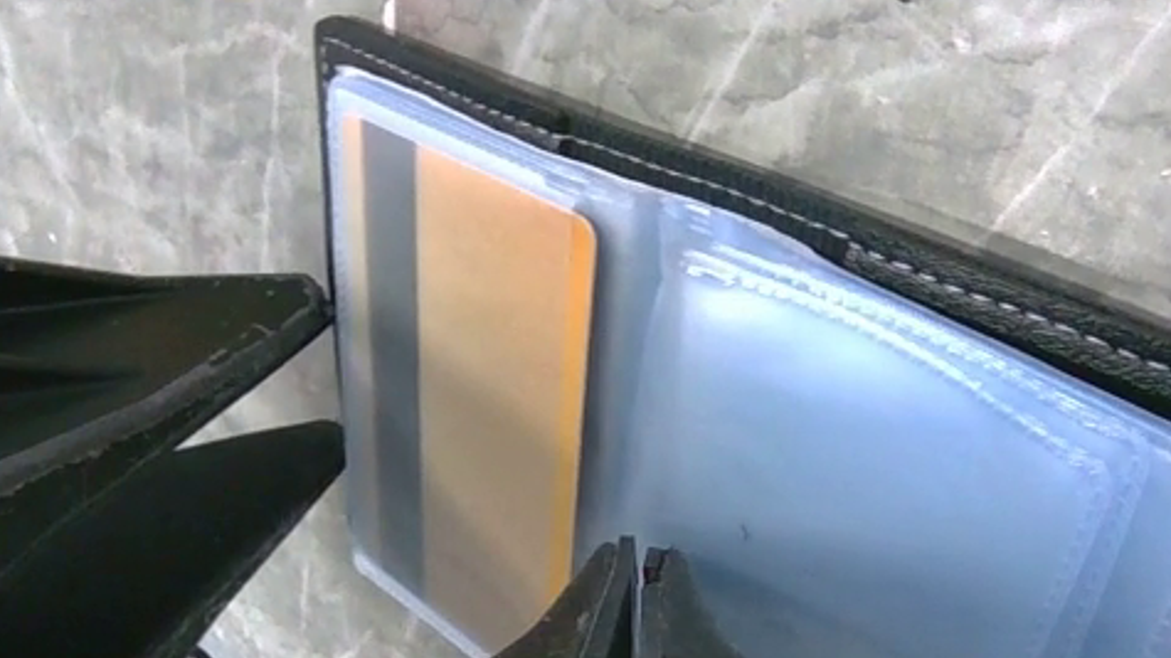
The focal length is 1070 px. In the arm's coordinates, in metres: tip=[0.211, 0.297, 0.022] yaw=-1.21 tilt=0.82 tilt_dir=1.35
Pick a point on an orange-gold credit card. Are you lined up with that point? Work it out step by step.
Orange-gold credit card: at (472, 257)
Spot straight below the gripper: (692, 532)
Gap right in the image ≈ -0.033 m
Gap up in the image ≈ 0.038 m
Image right, in the arm's axes = (cos(yaw), sin(yaw)) = (cos(-1.21), sin(-1.21)) = (0.353, -0.936)
Image up, in the arm's axes = (-sin(yaw), cos(yaw)) = (0.936, 0.353)
Move = gap right × image right + gap up × image up = -0.033 × (0.353, -0.936) + 0.038 × (0.936, 0.353) = (0.024, 0.044) m
New position = tip + move = (0.211, 0.297) + (0.024, 0.044) = (0.235, 0.341) m
Distance to move = √(0.024² + 0.044²) = 0.050 m
Lined up (within 0.02 m)? 0.050 ≥ 0.02, so no
